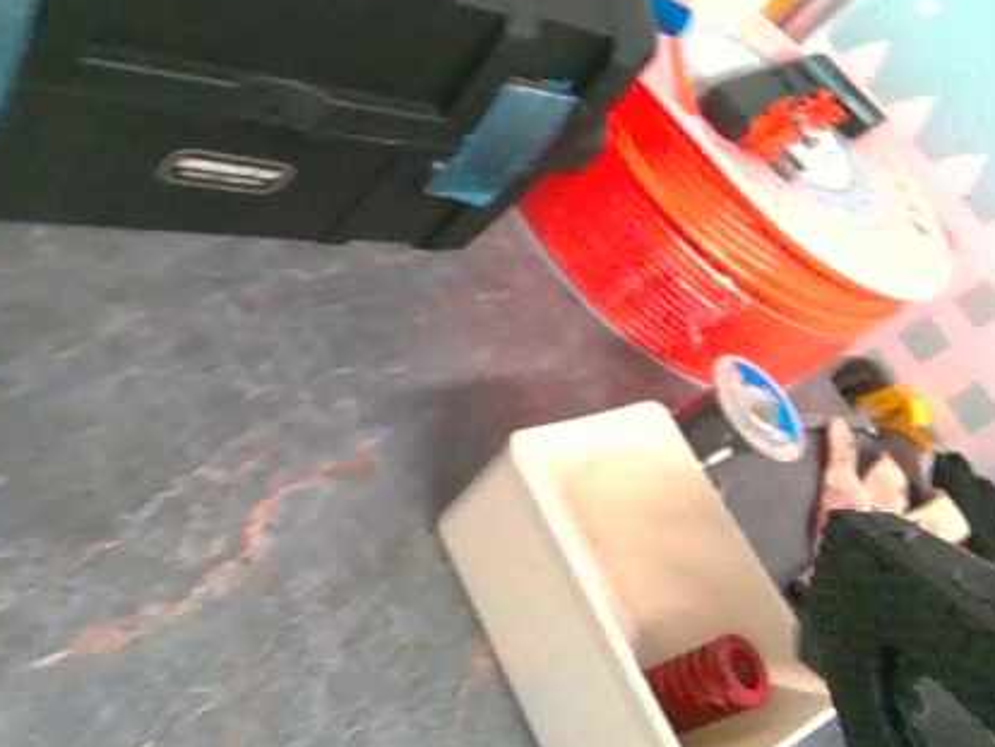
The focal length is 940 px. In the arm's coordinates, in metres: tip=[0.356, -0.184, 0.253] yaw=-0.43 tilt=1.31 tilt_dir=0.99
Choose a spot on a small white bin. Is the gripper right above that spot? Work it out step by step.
Small white bin: at (626, 539)
Spot straight below the gripper: below the image
Gap right in the image ≈ 0.257 m
Gap up in the image ≈ 0.200 m
Image right, in the arm's axes = (cos(yaw), sin(yaw)) = (cos(-0.43), sin(-0.43)) = (0.909, -0.417)
Image up, in the arm's axes = (-sin(yaw), cos(yaw)) = (0.417, 0.909)
Move = gap right · image right + gap up · image up = 0.257 · (0.909, -0.417) + 0.200 · (0.417, 0.909) = (0.317, 0.075) m
New position = tip + move = (0.356, -0.184) + (0.317, 0.075) = (0.673, -0.109) m
Distance to move = √(0.317² + 0.075²) = 0.326 m
Lined up (within 0.02 m)? 0.326 ≥ 0.02, so no
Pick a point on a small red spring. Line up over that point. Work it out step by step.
Small red spring: at (710, 683)
Spot straight below the gripper: below the image
Gap right in the image ≈ 0.264 m
Gap up in the image ≈ 0.122 m
Image right, in the arm's axes = (cos(yaw), sin(yaw)) = (cos(-0.43), sin(-0.43)) = (0.909, -0.417)
Image up, in the arm's axes = (-sin(yaw), cos(yaw)) = (0.417, 0.909)
Move = gap right · image right + gap up · image up = 0.264 · (0.909, -0.417) + 0.122 · (0.417, 0.909) = (0.291, 0.001) m
New position = tip + move = (0.356, -0.184) + (0.291, 0.001) = (0.647, -0.183) m
Distance to move = √(0.291² + 0.001²) = 0.291 m
Lined up before the move (within 0.02 m)? 0.291 ≥ 0.02, so no
